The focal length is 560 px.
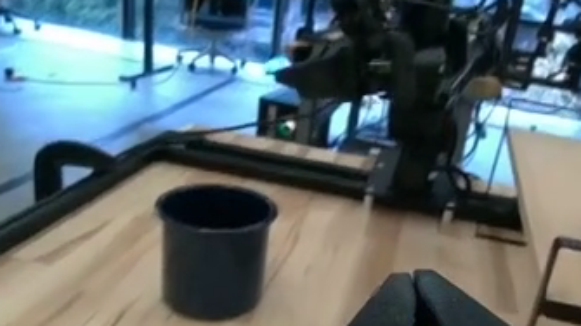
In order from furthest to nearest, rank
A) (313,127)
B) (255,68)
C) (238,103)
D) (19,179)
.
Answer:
(255,68) > (238,103) > (19,179) > (313,127)

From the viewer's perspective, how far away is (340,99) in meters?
0.590

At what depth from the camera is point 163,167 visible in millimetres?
807

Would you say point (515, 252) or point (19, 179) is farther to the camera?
point (19, 179)

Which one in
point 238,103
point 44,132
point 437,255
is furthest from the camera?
point 238,103

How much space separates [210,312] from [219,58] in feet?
15.881

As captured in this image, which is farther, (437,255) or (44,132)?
(44,132)

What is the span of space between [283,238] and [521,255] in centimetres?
29.1

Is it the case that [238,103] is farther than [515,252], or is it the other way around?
[238,103]

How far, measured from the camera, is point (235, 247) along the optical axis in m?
0.460

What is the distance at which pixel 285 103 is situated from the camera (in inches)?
108.78

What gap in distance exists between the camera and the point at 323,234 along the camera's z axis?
2.172 ft

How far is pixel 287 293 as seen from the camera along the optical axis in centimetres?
53.3

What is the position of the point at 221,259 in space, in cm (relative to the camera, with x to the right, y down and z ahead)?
(-5.5, 7.8, 46.0)

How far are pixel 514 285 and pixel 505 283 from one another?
0.036 ft

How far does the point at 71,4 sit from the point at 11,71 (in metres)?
1.094

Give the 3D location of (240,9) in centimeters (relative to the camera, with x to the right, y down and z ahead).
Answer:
(-40.4, -128.5, 490.1)

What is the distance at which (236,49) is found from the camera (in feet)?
16.685

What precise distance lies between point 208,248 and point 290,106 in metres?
2.321

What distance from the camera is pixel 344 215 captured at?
0.716 metres

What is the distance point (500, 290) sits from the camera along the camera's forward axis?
22.59 inches

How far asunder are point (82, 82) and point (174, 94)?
71.4cm

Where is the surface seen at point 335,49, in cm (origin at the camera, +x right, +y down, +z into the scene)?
(4.8, -11.5, 58.0)
